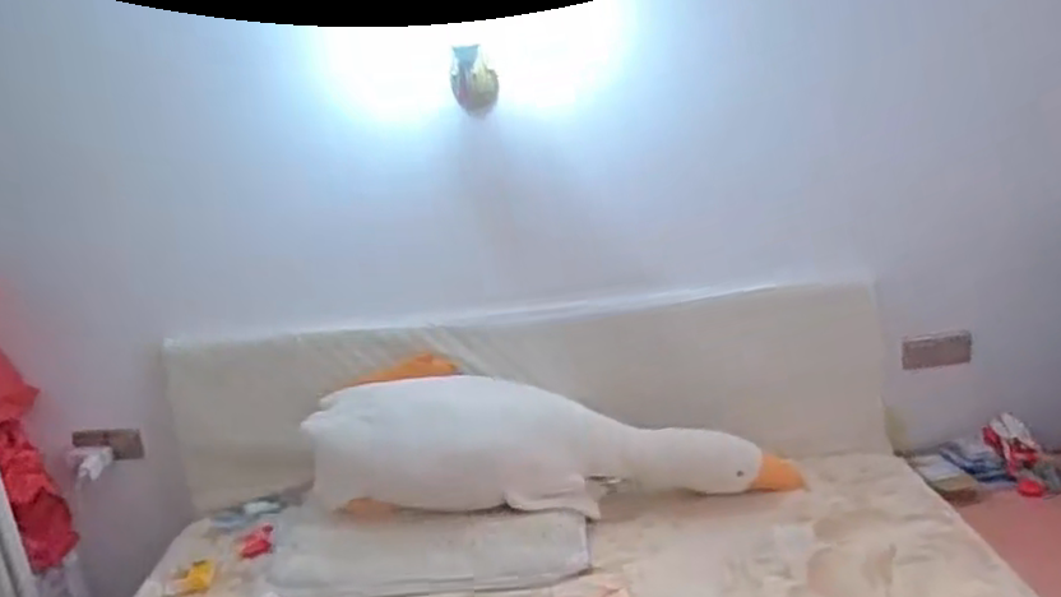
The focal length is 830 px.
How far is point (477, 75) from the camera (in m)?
1.829
